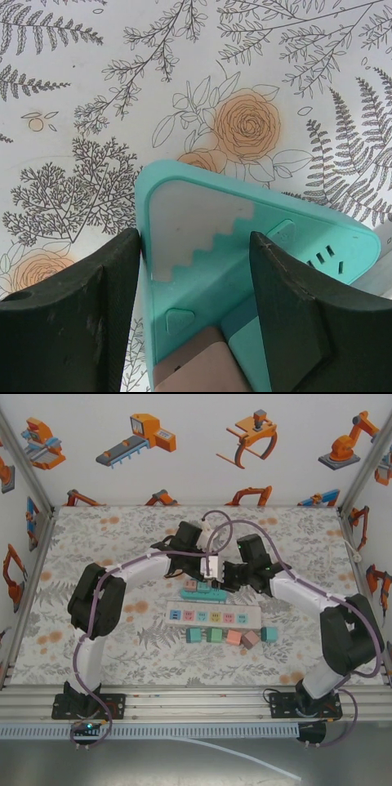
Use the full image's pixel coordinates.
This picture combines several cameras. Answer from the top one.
> camera distance: the pink plug at (206, 359) less than the spot at (260, 155)? Reply YES or NO.
YES
> What's the straight distance from the pink plug at (206, 359) over to the teal plug at (246, 322), in meters?
0.024
> What's the 3D distance the spot at (300, 238) to the spot at (74, 182), in meters?
0.124
> Give me the range from the camera to the spot at (74, 182). Answer in meters.
0.177
> What depth does the camera see the teal plug at (246, 322) at, in meters?
0.142
> The spot at (128, 153) is less than 0.3 metres from camera, true? Reply YES or NO.
YES
> What is the distance between the camera and the spot at (189, 109), in meters?
0.180
